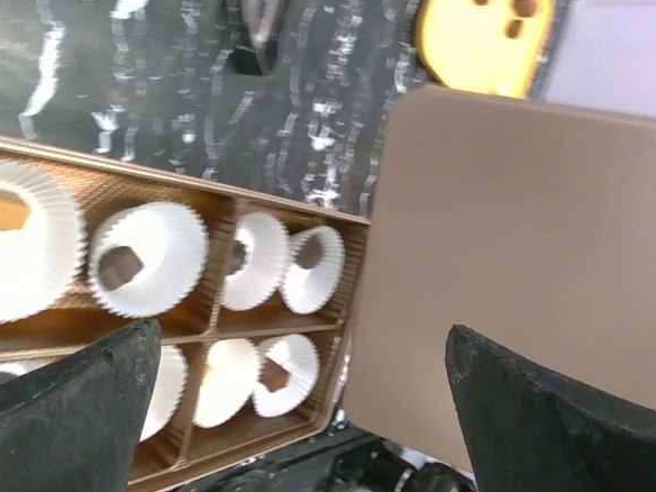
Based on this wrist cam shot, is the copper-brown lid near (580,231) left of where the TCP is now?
no
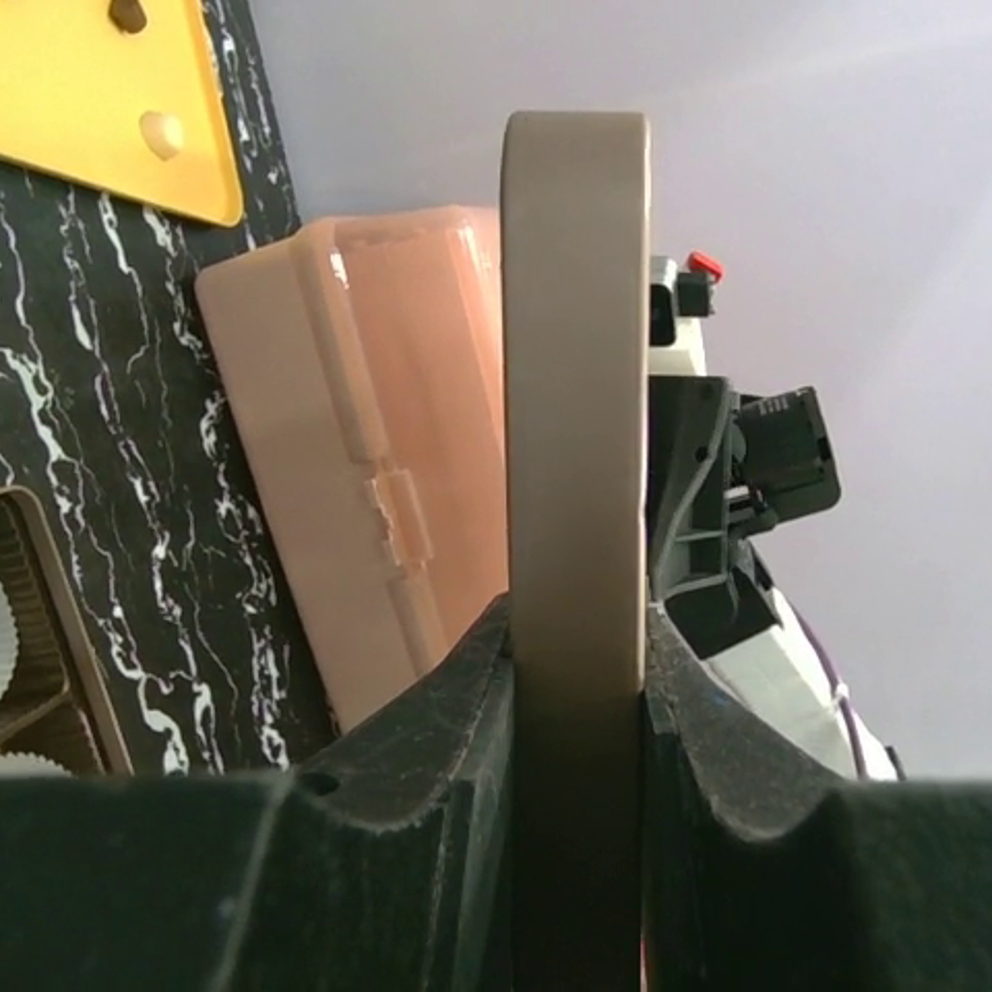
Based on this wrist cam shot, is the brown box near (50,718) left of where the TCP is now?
yes
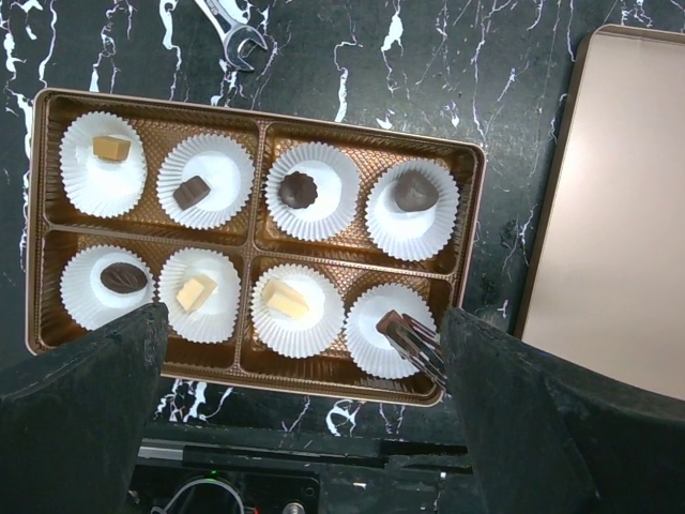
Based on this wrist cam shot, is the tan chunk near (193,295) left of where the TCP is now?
yes
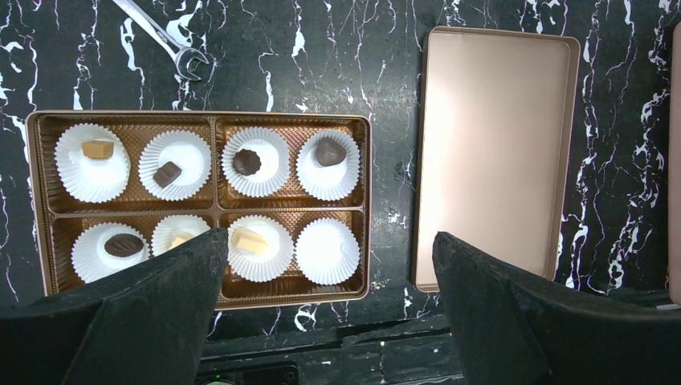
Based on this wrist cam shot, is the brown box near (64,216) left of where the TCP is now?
yes
